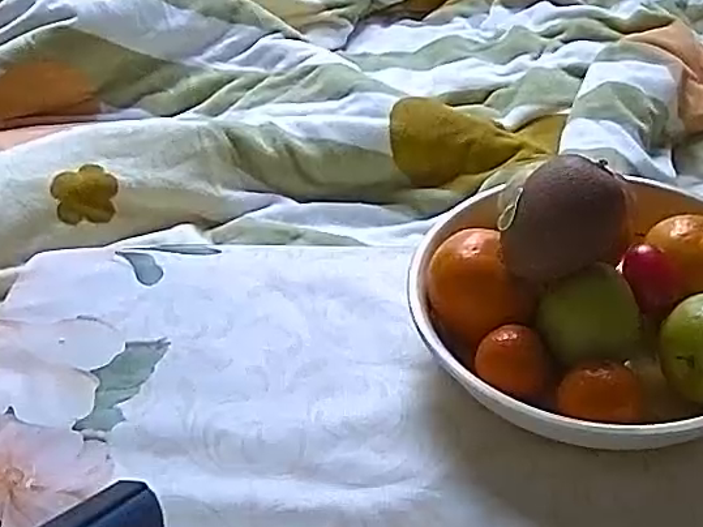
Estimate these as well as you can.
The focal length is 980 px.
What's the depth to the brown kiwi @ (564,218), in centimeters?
42.6 centimeters
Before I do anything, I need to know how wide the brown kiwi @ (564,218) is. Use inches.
2.3 inches
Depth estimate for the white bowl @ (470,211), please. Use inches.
20.1 inches
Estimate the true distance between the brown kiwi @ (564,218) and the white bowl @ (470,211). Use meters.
0.095 meters
